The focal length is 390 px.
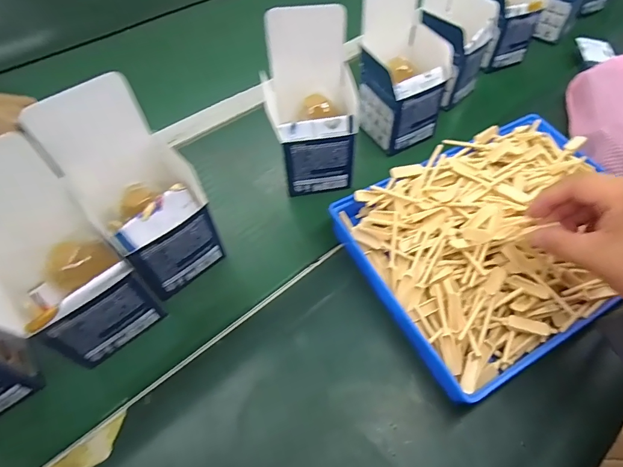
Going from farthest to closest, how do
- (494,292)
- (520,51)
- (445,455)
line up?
(520,51)
(494,292)
(445,455)

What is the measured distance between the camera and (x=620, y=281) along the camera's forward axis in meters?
0.267

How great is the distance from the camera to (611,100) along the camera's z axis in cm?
48.8

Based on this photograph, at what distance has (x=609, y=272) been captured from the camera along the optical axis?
272 millimetres

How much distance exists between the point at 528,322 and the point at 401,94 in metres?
0.281

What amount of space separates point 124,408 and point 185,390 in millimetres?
50

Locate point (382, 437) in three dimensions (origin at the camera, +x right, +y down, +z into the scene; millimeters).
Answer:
(62, 176, 332)

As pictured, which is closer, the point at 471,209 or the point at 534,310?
the point at 534,310

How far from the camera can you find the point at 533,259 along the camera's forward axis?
0.365 meters

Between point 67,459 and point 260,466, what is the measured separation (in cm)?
15.5

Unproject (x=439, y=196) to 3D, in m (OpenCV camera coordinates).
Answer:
(0.139, -0.040, 0.411)

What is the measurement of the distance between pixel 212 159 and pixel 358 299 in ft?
0.834

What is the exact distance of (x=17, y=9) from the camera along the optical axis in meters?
0.864

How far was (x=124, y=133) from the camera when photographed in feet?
1.191

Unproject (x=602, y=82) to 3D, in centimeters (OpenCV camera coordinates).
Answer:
(40.4, -21.0, 51.0)

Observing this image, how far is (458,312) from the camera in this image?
348mm

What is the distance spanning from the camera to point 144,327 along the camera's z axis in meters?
0.391

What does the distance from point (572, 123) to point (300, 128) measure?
0.388 metres

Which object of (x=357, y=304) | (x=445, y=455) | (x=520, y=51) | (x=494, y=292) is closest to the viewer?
(x=445, y=455)

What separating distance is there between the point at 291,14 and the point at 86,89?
19.6 cm

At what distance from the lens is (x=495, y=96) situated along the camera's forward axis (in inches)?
24.37

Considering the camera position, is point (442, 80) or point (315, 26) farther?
point (442, 80)
